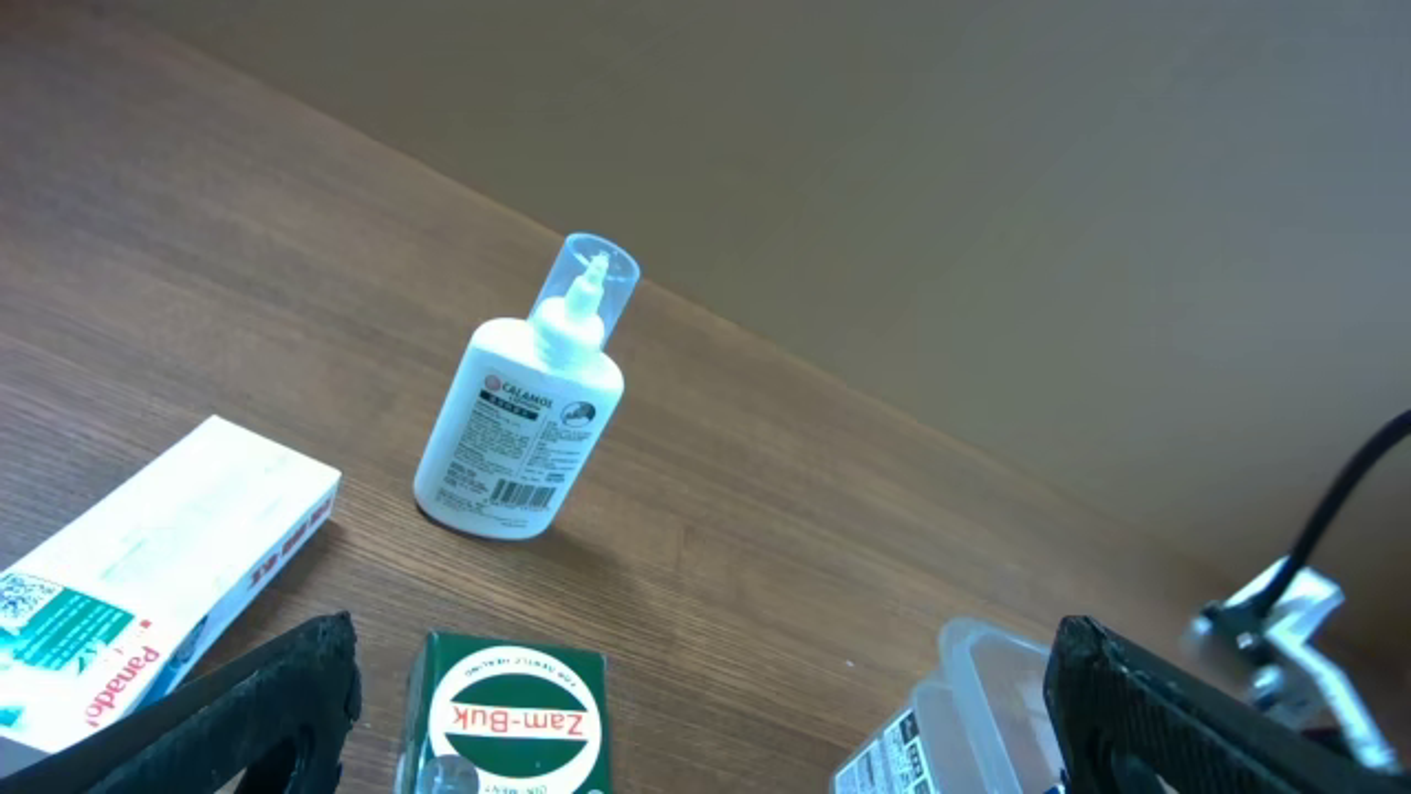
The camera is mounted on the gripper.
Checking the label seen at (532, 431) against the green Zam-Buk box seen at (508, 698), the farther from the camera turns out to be the label.
